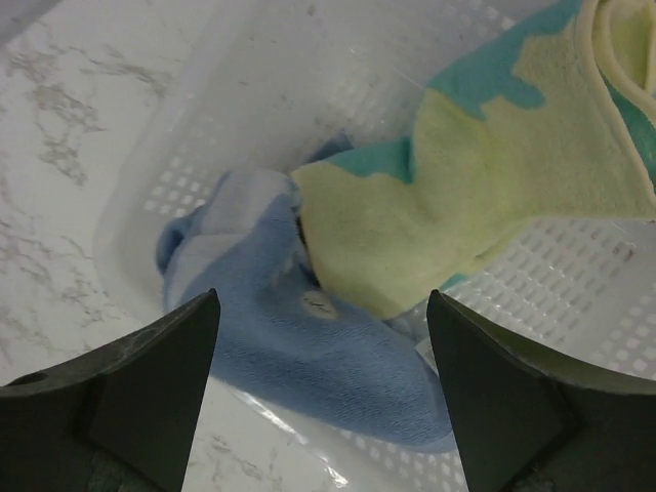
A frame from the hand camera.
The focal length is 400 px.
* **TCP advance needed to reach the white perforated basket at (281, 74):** 8.9 inches
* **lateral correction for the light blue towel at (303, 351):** 0.4 inches left
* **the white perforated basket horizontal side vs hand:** Left
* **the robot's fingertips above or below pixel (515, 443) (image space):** Above
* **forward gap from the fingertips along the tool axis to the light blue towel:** 0.7 inches
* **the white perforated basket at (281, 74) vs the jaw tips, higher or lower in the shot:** Higher
